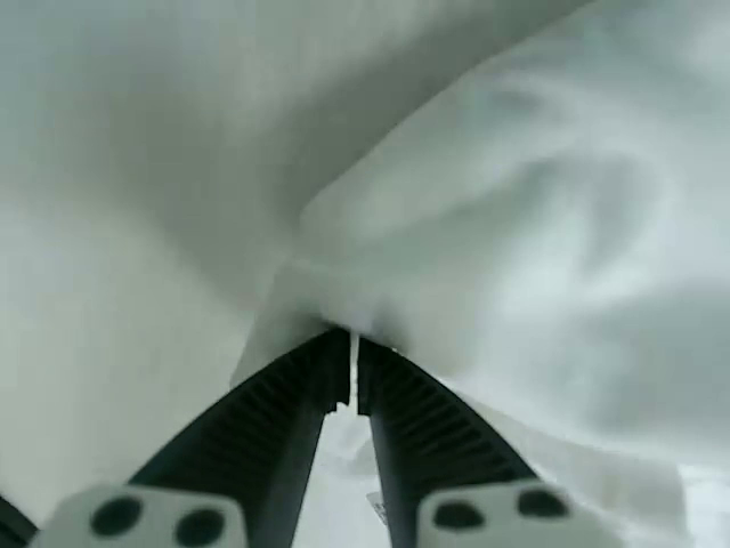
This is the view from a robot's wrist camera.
Let me check the distance from the white shirt located at (x=513, y=251) to point (x=422, y=486). (Unit: centimetres) Use a full sentence. Answer: Taking depth into account, the white shirt located at (x=513, y=251) and point (x=422, y=486) are 7.2 centimeters apart.
Which is further off, point (x=250, y=133) or point (x=270, y=287)? Use a full sentence. Answer: Comparing point (x=250, y=133) with point (x=270, y=287), the object at greater depth is point (x=270, y=287).
Give me the depth of the white shirt located at (x=513, y=251). (Unit: centimetres) Use a full sentence. Answer: The image puts the white shirt located at (x=513, y=251) at a depth of 13.5 centimeters.
Between point (x=250, y=133) and point (x=574, y=395), what's the distance? (Unit: centimetres) Tell me briefly. Answer: Straight-line distance, point (x=250, y=133) to point (x=574, y=395): 12.0 centimeters.
